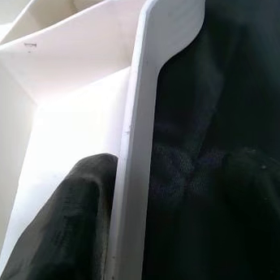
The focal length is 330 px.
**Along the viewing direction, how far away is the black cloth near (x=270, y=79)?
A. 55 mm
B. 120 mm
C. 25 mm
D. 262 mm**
B.

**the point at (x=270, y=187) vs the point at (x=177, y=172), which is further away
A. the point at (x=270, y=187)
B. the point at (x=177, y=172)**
B.

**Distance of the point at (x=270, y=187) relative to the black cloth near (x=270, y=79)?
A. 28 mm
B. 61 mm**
B.

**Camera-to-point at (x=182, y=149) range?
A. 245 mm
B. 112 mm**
B.

